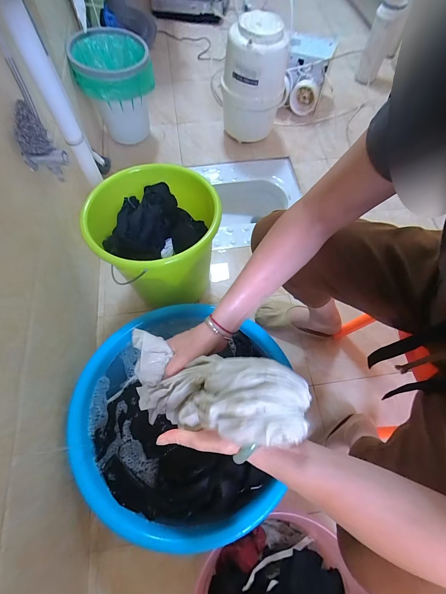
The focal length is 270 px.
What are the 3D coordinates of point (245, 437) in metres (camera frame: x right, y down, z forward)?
(0.023, 0.141, 0.253)

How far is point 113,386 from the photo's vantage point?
617 mm

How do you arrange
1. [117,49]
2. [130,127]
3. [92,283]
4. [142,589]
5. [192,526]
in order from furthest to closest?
1. [130,127]
2. [117,49]
3. [92,283]
4. [142,589]
5. [192,526]

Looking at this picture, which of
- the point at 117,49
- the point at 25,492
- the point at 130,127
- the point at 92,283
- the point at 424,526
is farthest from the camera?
the point at 130,127

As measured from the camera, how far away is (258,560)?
0.506 meters

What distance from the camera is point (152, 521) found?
48.2 cm

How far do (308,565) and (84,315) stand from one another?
2.641 feet

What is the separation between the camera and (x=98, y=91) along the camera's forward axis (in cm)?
98.4

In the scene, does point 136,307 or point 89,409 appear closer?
point 89,409

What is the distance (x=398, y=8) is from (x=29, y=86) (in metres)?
1.479

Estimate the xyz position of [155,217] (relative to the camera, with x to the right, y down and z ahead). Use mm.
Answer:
(-167, -191, 693)

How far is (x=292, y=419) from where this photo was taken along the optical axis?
0.243 metres

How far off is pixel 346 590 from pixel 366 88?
6.188ft

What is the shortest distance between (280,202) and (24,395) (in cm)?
109.8

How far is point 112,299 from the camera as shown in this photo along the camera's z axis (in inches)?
33.68

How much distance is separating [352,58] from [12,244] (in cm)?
163.3

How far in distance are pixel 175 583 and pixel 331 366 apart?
0.648m

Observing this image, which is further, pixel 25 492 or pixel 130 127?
pixel 130 127

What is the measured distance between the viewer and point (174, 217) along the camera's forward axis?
29.31 inches

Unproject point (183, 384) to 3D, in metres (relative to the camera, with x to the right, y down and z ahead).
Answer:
(-0.055, 0.124, 0.363)

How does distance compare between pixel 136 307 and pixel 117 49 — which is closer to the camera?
pixel 136 307

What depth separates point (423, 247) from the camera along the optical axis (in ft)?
1.478

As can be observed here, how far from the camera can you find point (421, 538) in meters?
0.209
